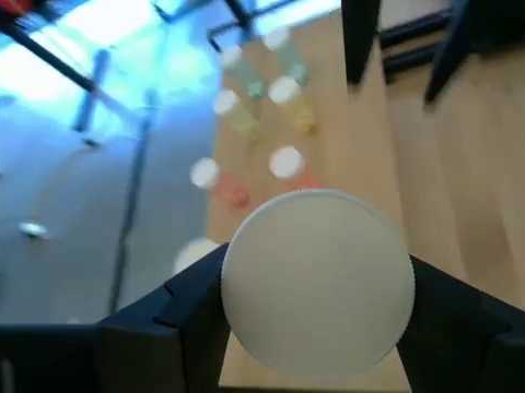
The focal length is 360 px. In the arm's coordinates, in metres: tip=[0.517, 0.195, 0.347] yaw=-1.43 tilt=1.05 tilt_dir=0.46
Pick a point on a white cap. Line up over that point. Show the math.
White cap: at (317, 281)
Where the gripper would land: (312, 262)
Error right in the picture ≈ 0.006 m
Error up in the picture ≈ -0.012 m
Picture right, in the arm's axes = (cos(yaw), sin(yaw)) = (cos(-1.43), sin(-1.43)) = (0.140, -0.990)
Picture up, in the arm's axes = (-sin(yaw), cos(yaw)) = (0.990, 0.140)
Move = error right × picture right + error up × picture up = 0.006 × (0.140, -0.990) + (-0.012) × (0.990, 0.140) = (-0.011, -0.008) m
Target = tip + move = (0.517, 0.195) + (-0.011, -0.008) = (0.506, 0.187) m
Distance to move = √((-0.011)² + (-0.008)²) = 0.014 m
Lined up already (within 0.02 m)? 0.014 < 0.02, so yes
